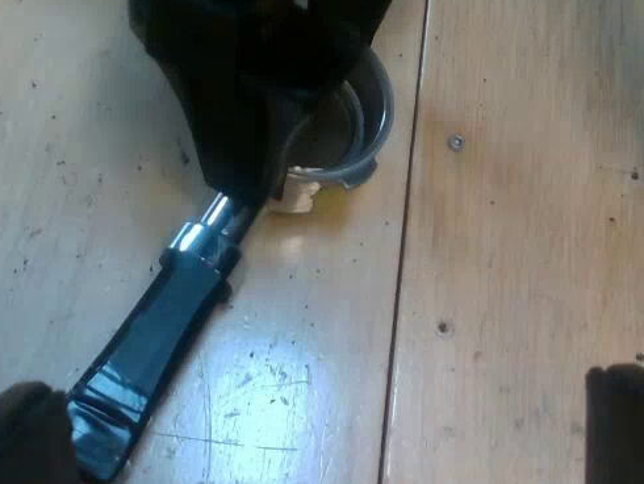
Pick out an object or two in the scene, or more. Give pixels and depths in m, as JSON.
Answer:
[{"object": "table", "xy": [507, 305], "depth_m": 0.281}]

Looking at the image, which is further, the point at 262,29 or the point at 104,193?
the point at 104,193

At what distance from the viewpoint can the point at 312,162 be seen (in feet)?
0.930

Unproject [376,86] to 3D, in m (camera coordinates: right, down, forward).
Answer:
(0.019, -0.055, 0.280)

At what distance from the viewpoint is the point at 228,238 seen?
26.2cm

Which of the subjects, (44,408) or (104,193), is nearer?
(44,408)

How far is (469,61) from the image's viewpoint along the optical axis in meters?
0.312

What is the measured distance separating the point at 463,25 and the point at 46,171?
168 millimetres

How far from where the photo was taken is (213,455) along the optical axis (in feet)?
0.821

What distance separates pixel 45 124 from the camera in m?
0.278

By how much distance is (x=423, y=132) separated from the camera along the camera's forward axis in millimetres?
299

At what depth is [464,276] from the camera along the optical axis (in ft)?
0.926

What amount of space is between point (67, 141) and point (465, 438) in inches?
6.66

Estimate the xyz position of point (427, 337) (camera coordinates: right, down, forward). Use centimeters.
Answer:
(3.6, 3.3, 27.3)

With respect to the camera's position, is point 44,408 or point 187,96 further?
point 187,96

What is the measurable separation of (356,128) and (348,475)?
4.69 inches

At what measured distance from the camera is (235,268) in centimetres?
27.1
